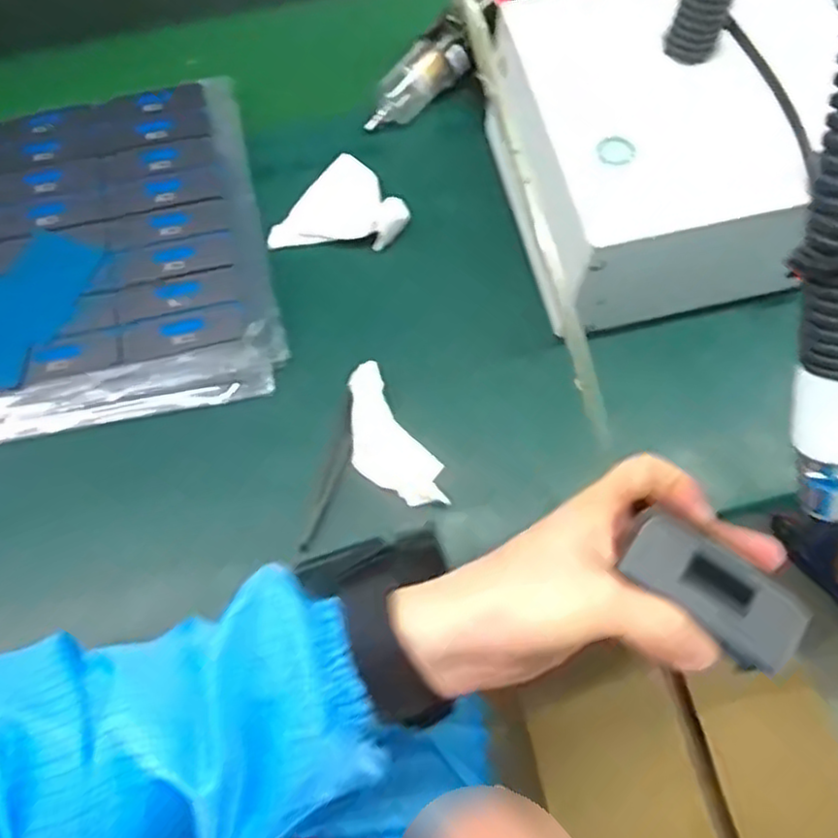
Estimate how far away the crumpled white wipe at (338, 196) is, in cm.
46.5
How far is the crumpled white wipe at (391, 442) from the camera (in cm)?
41.1
